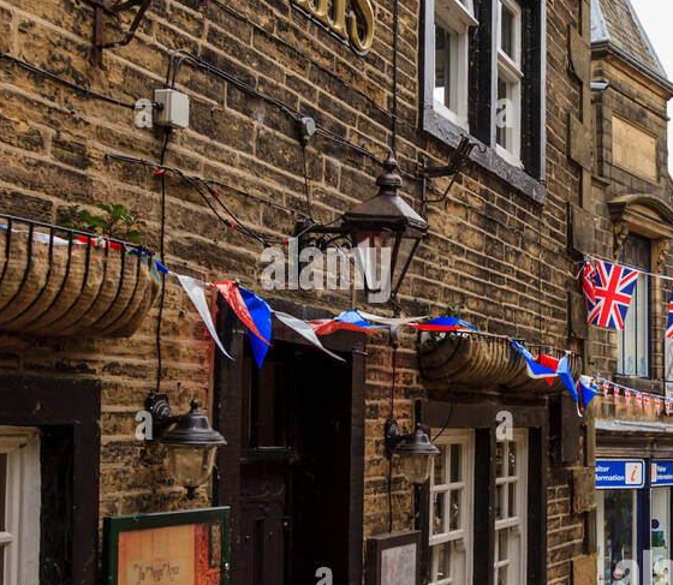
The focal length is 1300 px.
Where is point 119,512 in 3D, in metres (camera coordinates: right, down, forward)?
(-0.69, 0.70, 4.13)

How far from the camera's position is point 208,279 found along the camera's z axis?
15.6ft

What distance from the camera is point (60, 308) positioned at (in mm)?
3375

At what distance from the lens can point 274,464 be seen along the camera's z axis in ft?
19.3

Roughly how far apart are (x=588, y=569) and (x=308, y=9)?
19.9 ft

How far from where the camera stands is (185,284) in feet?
13.6

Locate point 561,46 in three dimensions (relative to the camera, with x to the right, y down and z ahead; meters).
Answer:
(1.74, -1.91, 10.16)

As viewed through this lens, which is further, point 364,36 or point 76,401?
point 364,36

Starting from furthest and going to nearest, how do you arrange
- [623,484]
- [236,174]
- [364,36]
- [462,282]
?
[623,484], [462,282], [364,36], [236,174]

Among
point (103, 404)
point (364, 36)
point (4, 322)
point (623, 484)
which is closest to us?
point (4, 322)

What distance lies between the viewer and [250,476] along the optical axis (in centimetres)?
567

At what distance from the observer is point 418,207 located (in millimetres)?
7093

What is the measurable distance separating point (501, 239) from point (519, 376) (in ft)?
3.54

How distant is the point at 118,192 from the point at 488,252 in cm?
444

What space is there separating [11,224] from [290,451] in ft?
9.63

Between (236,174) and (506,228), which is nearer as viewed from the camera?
(236,174)

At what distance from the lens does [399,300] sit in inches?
266

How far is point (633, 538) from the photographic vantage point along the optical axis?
2009 cm

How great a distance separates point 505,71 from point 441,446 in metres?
2.91

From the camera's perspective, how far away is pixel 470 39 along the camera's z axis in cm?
834

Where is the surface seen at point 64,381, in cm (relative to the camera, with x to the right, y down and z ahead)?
(-79, 26, 375)

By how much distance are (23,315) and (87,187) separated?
2.58 feet
